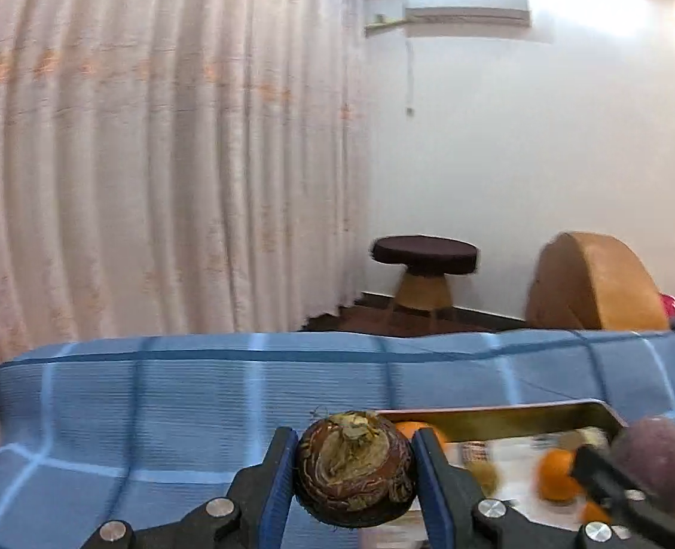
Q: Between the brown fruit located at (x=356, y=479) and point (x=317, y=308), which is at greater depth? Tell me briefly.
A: Point (x=317, y=308) is farther.
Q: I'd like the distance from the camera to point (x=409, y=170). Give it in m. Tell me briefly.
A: 2.45 meters from the camera.
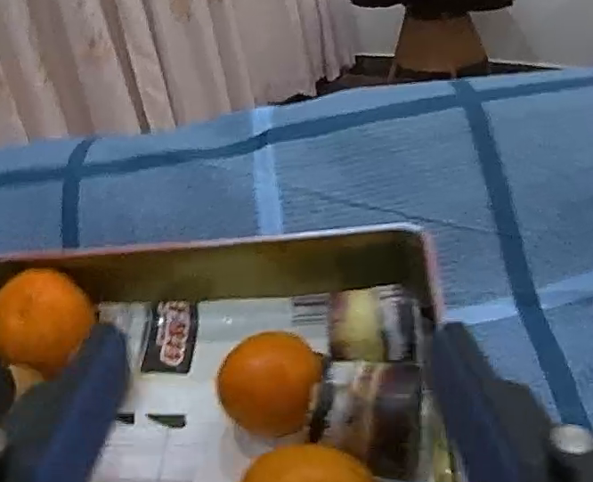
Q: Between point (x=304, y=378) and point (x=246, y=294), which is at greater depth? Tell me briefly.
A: Point (x=246, y=294) is farther.
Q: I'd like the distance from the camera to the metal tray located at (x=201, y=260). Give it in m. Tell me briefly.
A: 0.22 meters from the camera.
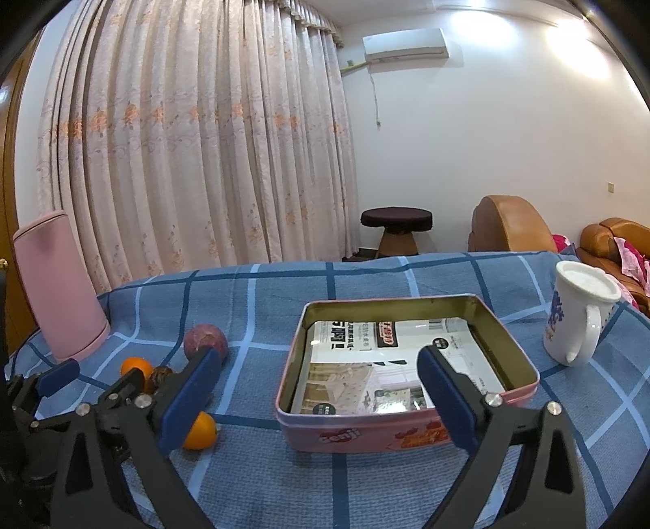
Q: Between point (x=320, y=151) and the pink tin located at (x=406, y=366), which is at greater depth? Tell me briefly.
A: Point (x=320, y=151) is farther.
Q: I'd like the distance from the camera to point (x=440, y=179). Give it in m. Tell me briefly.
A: 2.05 meters from the camera.
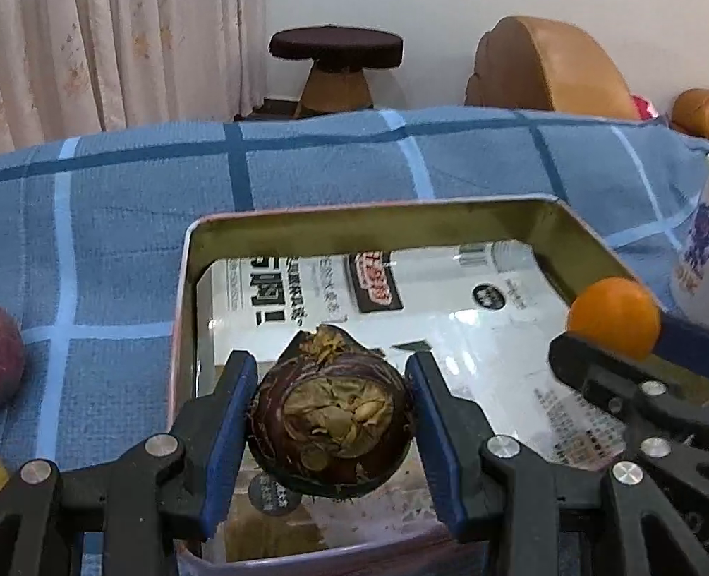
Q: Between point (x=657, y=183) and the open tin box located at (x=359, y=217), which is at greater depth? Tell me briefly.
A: Point (x=657, y=183) is farther.
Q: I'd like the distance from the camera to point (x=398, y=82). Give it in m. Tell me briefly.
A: 2.29 meters from the camera.
